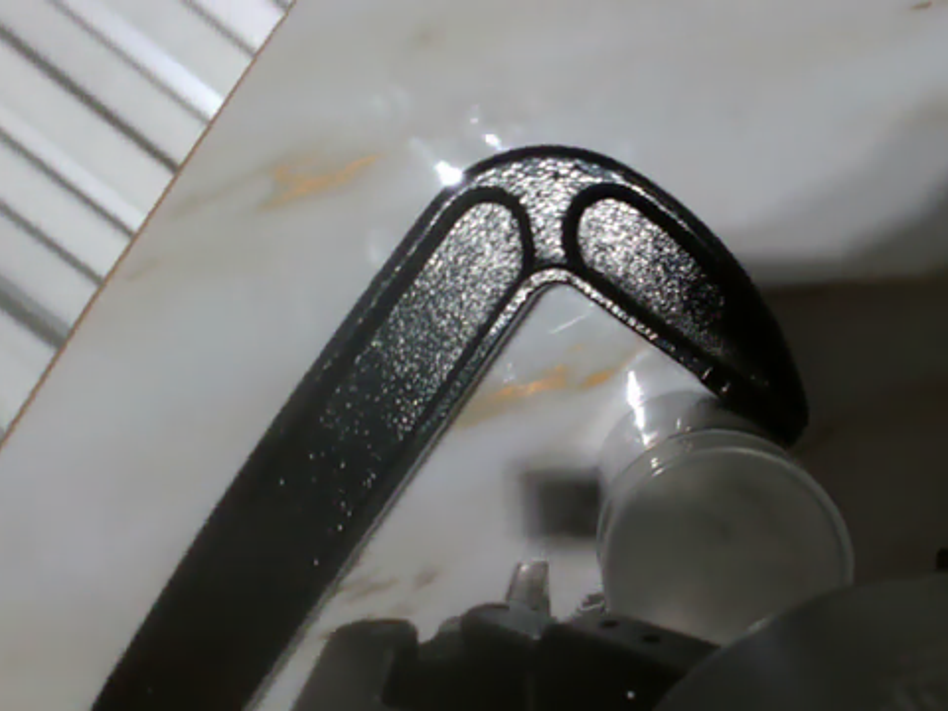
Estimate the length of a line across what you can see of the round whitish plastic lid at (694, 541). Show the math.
True size ≈ 6.1 cm
Opposite edges: (605, 585), (815, 484)
Size in the image = √((815 - 605)² + (585 - 484)²) = 233 px
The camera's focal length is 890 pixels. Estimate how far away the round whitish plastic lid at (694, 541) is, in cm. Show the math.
Distance = focal length × true size / size in the image = 890 × 6.1 / 233 = 23.3 cm
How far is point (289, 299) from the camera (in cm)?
30.1
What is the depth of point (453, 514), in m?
0.31
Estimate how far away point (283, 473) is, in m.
0.29
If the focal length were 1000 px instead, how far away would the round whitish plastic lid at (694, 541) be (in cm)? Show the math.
Distance = focal length × true size / size in the image = 1000 × 6.1 / 233 = 26.2 cm
